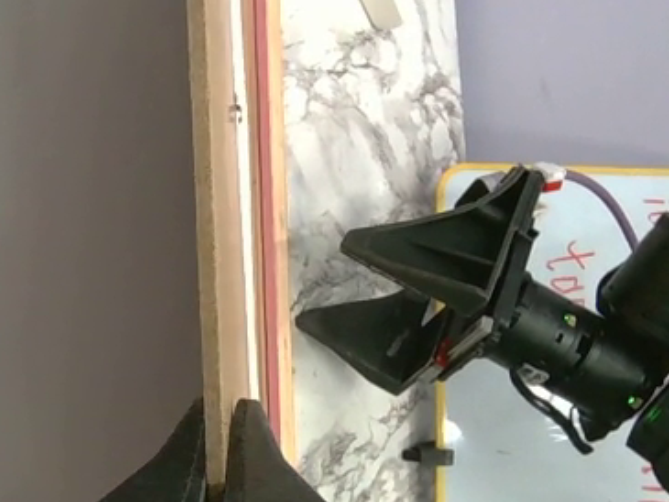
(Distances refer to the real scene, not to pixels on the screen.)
- distance from the point at <497, 272> to the point at <510, 316>: 0.041 metres
- camera range to the point at <290, 120>: 0.472 metres
- 3D dist the point at <99, 116> to the point at <493, 264>: 0.215 metres
- the point at <653, 462>–the point at <585, 195> distance: 0.288 metres
- the point at <497, 272> distance to camera: 0.389 metres
- camera-to-point at <653, 462> distance: 0.432 metres
